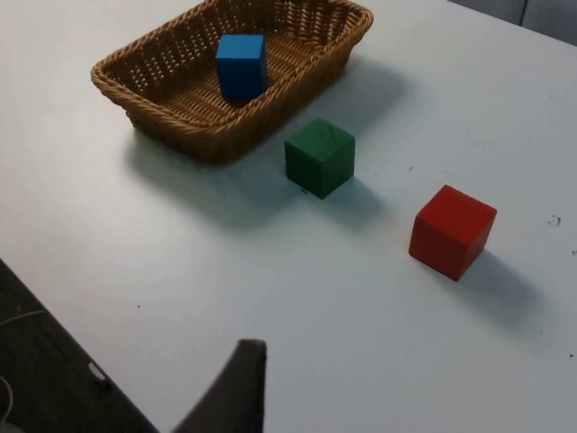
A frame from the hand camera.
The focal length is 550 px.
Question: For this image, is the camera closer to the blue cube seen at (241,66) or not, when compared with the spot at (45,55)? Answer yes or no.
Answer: yes

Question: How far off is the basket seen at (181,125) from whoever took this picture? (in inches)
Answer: about 20.5 in

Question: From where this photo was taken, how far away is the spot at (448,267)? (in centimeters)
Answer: about 47.2 cm

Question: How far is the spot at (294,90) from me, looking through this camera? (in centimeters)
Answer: about 58.1 cm

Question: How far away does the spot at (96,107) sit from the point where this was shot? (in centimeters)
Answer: about 65.8 cm

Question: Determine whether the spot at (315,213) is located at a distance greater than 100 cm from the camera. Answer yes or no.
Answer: no

